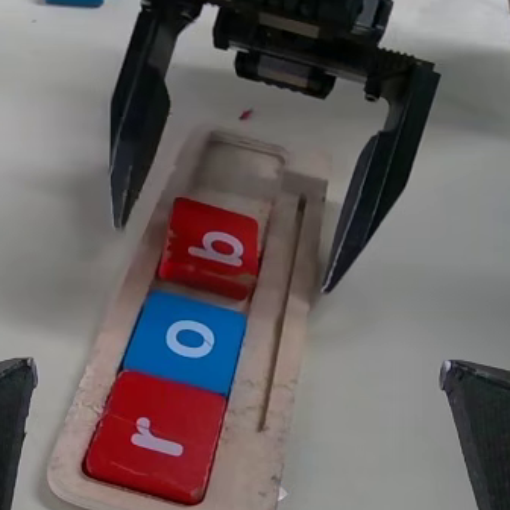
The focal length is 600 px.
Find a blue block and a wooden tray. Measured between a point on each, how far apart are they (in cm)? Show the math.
Blue block: pixel (187, 342), depth ≈ 16.4 cm
Wooden tray: pixel (231, 172), depth ≈ 22.3 cm
Difference across the image ≈ 6.5 cm
Depth difference = 22.3 - 16.4 = 5.9 cm
Total distance = √(difference across the image² + depth difference²) = √(6.5² + 5.9²) = 8.8 cm
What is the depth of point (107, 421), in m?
0.147
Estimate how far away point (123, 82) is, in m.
0.189
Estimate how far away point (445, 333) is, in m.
0.189
